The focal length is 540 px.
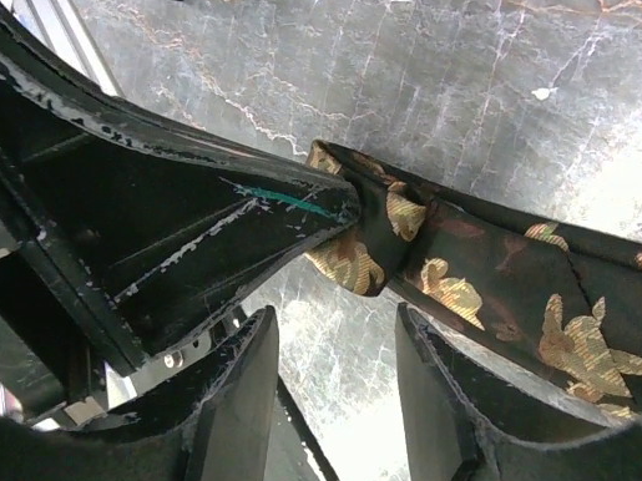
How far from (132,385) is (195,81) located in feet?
0.624

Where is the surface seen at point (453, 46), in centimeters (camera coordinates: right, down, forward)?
(4.3, -6.3, 17.6)

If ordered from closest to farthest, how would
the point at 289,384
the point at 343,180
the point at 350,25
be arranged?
the point at 343,180, the point at 350,25, the point at 289,384

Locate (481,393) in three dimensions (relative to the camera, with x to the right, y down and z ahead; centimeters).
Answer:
(2.6, 2.5, 8.6)

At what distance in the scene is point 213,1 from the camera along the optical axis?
0.275 metres

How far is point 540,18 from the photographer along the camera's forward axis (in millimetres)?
155

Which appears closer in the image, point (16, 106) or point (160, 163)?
point (16, 106)

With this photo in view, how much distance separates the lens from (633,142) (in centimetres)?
13.8

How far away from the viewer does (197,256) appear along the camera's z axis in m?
0.149

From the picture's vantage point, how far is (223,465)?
0.077m

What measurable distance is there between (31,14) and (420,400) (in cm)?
50.4

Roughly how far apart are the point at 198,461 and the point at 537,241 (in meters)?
0.113

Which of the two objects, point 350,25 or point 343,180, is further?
point 350,25

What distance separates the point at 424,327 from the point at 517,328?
3.7cm

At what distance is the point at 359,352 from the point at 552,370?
8.2 centimetres

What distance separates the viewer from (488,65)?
0.549 feet

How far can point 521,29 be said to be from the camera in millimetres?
159

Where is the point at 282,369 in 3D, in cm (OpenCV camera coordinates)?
(-1.7, 5.9, 24.3)

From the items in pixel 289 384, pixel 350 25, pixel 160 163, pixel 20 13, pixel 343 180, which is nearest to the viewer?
pixel 160 163

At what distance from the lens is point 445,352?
0.107 meters

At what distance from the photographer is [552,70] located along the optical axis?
153 mm

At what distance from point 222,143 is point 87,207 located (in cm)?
4.1

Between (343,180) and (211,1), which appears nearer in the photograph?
(343,180)
